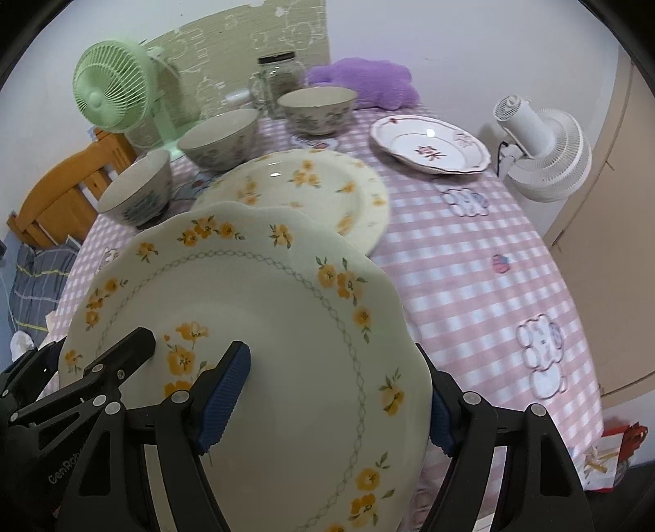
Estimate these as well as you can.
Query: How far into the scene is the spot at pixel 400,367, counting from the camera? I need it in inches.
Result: 3.5 in.
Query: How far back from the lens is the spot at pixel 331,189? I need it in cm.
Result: 26.1 cm.
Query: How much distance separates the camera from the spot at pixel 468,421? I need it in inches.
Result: 2.4 in.
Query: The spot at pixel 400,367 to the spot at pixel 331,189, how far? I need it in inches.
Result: 8.6 in.
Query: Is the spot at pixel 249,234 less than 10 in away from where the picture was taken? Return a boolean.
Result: True
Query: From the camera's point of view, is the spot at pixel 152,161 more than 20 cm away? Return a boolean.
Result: True
